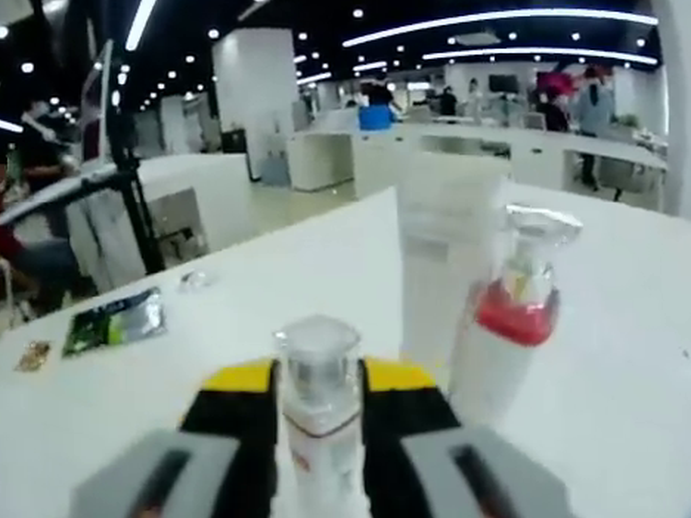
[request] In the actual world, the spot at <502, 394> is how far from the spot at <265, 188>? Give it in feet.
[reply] 14.0 feet
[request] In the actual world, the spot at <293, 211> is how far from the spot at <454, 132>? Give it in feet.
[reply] 5.7 feet
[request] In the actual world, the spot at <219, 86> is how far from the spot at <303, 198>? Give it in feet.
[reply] 8.4 feet
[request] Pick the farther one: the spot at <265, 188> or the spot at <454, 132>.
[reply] the spot at <265, 188>
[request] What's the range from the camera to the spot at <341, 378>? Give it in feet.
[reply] 0.3 feet
